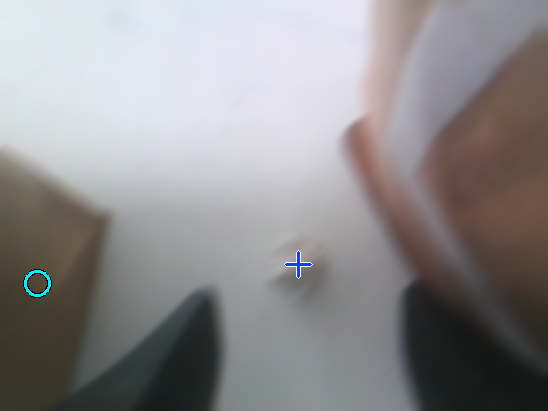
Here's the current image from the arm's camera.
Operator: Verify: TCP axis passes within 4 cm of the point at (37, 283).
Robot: no
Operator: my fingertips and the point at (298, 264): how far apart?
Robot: approx. 3.2 cm
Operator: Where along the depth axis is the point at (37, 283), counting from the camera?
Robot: approx. 14.1 cm
